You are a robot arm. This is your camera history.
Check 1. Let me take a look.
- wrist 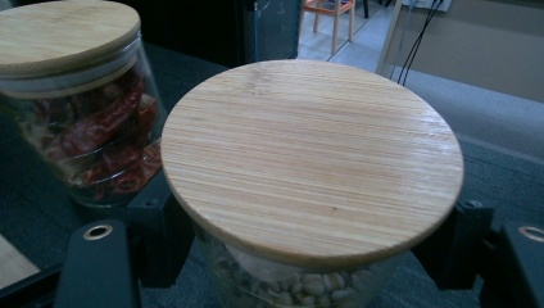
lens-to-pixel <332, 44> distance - 2.2m
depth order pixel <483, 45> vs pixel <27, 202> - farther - pixel <483, 45>
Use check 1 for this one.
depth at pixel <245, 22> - 1.3m
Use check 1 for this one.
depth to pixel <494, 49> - 1.1m
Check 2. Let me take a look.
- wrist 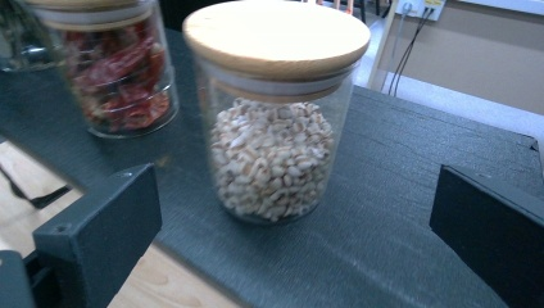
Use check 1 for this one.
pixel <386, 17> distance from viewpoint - 2.8m
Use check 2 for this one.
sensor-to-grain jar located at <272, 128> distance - 0.1m
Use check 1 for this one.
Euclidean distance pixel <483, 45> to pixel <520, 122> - 0.8m
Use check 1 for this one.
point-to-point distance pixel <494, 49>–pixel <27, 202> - 1.4m
